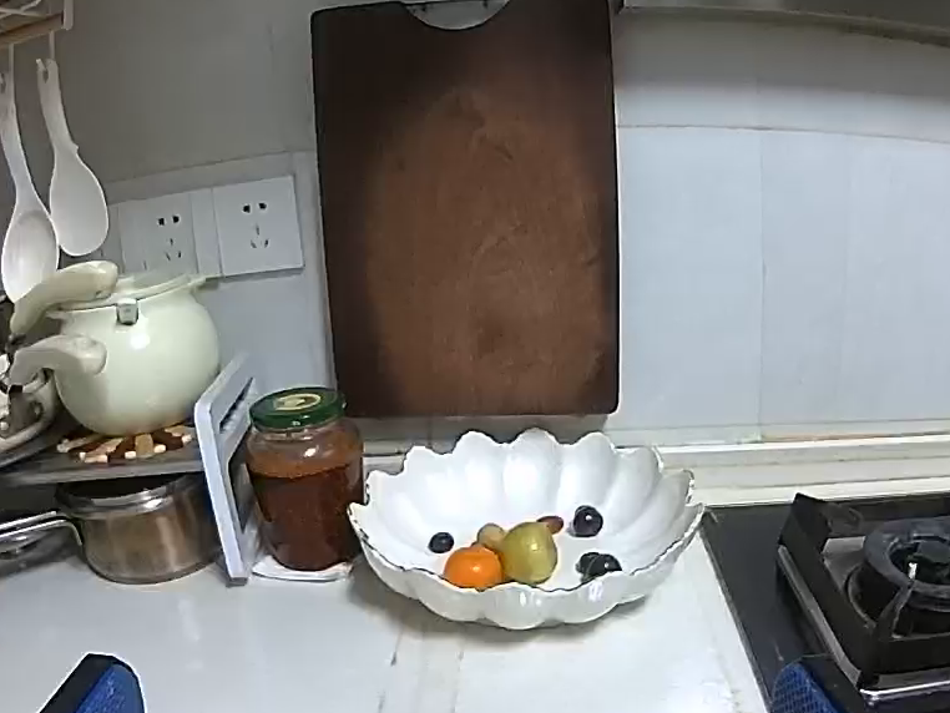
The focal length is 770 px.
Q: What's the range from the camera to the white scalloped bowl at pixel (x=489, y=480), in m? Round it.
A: 0.73 m
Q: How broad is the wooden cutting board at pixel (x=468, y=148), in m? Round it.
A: 0.27 m
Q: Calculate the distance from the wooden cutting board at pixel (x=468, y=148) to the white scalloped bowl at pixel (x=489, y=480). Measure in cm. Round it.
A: 31 cm
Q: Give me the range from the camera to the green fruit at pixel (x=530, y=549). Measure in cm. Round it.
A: 59 cm
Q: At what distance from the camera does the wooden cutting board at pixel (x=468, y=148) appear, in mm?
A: 638 mm
